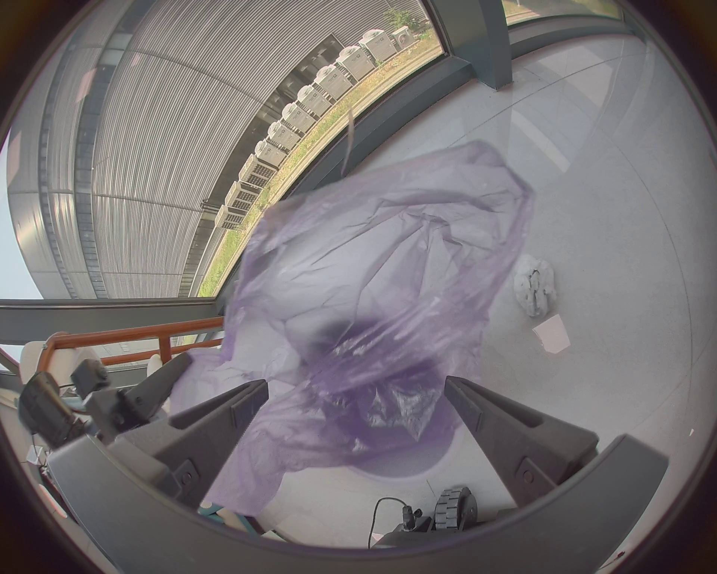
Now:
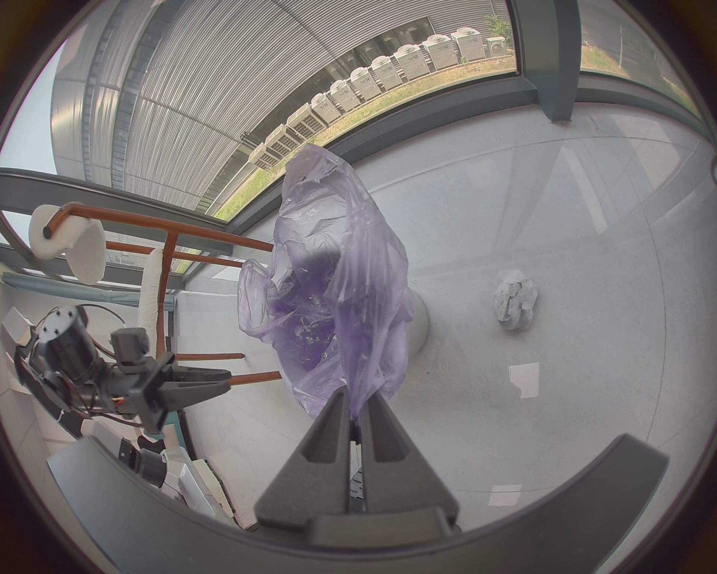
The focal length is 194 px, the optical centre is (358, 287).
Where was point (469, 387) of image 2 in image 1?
[518, 384]
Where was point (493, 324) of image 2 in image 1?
[521, 316]
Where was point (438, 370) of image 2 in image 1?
[482, 380]
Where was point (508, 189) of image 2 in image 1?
[487, 174]
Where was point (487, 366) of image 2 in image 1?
[528, 359]
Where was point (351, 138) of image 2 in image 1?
[311, 174]
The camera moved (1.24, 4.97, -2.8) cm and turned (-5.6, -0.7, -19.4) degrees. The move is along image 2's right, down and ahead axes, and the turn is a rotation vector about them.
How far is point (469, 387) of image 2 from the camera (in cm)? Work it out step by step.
In image 1: (518, 384)
Lens distortion: too large to triangulate
Estimated depth: about 31.7 cm
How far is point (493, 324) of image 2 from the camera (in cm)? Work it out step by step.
In image 1: (521, 316)
Lens distortion: too large to triangulate
Estimated depth: about 31.3 cm
